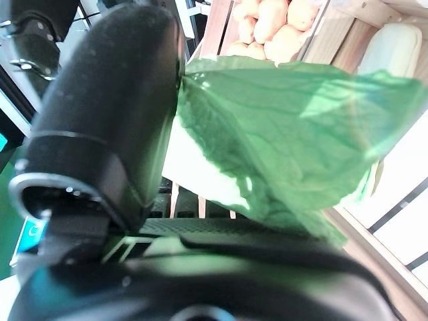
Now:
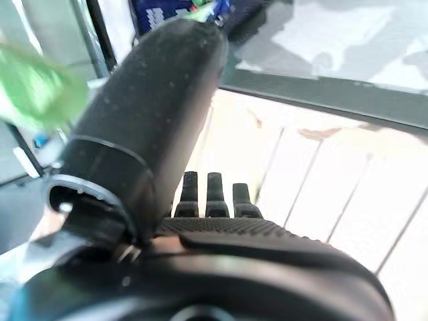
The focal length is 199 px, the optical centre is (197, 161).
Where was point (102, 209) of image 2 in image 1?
on the gripper
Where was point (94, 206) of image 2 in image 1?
on the gripper
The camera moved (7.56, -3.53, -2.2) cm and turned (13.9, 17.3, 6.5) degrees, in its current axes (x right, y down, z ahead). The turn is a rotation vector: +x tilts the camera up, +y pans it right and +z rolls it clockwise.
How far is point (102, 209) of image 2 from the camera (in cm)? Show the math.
Same point in image 1: it moves with the camera, so can't triangulate
Depth by eye ≈ 5.3 cm
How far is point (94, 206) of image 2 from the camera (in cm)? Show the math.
Same point in image 1: it moves with the camera, so can't triangulate
Depth by eye ≈ 5.3 cm
